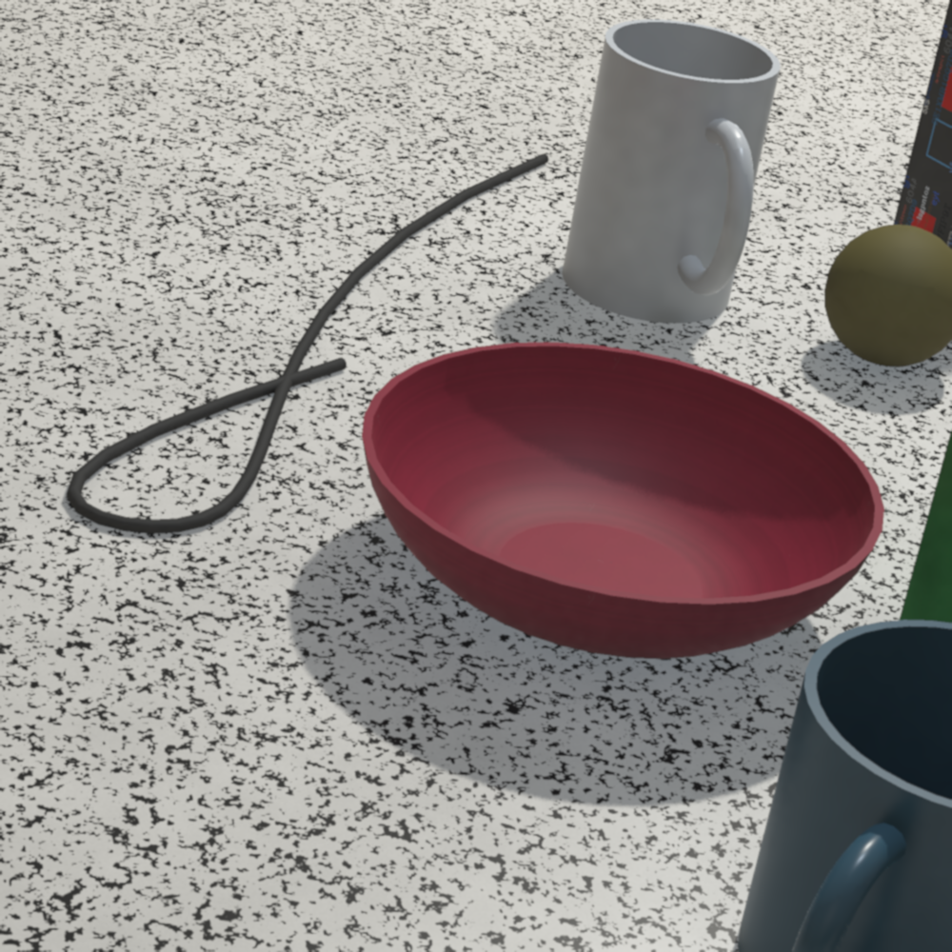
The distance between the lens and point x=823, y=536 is 0.800 m.
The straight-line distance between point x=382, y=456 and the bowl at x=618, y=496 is 0.097 m.
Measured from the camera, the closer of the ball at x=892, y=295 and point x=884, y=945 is point x=884, y=945.
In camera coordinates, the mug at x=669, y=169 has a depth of 0.960 m.
